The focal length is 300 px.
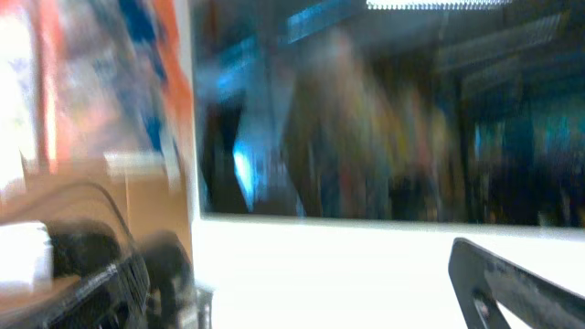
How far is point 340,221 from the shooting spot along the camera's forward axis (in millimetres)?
812

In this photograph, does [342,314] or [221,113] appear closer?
[342,314]

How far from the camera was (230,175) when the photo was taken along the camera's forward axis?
41.36 inches

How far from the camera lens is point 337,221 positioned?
0.814 meters

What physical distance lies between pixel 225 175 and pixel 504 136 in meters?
0.827

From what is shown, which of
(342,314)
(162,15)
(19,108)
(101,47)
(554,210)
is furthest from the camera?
(162,15)

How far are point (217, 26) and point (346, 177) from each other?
0.781 meters

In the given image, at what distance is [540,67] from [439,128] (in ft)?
0.786

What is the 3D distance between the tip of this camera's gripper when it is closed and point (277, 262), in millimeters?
839

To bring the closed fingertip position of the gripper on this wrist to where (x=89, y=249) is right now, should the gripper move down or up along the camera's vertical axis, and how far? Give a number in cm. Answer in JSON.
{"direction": "down", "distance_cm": 6.3}

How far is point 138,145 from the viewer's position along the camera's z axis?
40.07 inches

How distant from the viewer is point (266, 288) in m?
0.900

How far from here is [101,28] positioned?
1.027 meters

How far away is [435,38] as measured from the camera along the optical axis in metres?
0.729

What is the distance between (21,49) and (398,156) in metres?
1.115

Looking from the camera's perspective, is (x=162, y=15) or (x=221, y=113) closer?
(x=221, y=113)

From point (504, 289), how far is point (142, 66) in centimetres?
124.7

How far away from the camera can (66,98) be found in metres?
0.910

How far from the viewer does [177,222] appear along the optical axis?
1.076 meters

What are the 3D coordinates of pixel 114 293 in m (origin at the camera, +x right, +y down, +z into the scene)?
(-0.047, 0.035, 0.078)

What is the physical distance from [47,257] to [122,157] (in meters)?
0.741

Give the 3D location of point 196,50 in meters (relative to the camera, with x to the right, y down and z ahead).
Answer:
(-0.385, -0.462, 1.212)

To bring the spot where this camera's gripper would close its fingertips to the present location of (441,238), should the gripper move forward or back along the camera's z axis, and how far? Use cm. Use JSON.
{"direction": "forward", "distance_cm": 57.6}

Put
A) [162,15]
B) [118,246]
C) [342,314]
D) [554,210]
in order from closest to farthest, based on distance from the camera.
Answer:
[118,246] < [554,210] < [342,314] < [162,15]

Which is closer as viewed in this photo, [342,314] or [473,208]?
[473,208]

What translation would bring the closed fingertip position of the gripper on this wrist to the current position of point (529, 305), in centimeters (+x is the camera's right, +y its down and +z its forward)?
(5.1, -0.5, -3.2)

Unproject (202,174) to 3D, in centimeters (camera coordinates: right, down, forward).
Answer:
(-33.5, 4.2, 113.7)
